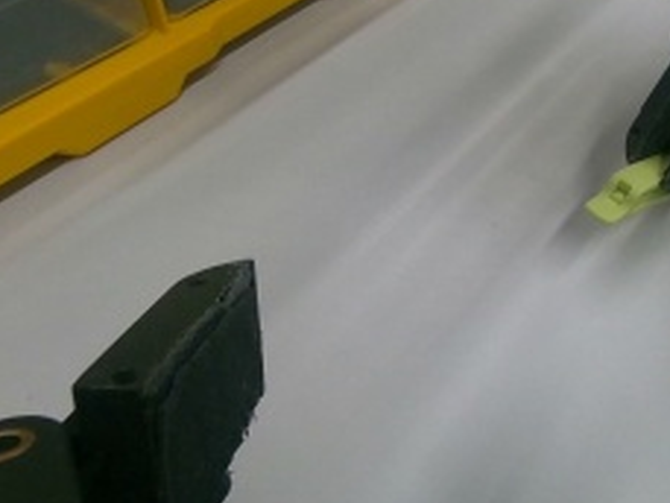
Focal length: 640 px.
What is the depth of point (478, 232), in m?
0.243
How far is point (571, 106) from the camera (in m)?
0.295
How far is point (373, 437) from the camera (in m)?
0.190
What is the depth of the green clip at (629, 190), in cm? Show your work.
Physical span: about 3.0 cm
Edge pixels: (588, 209), (662, 175)
Apparent span = sqrt((662 - 588)^2 + (209 - 175)^2) = 81 px
Depth = focal length * physical span / apparent span = 640 * 3.0 / 81 = 23.7 cm
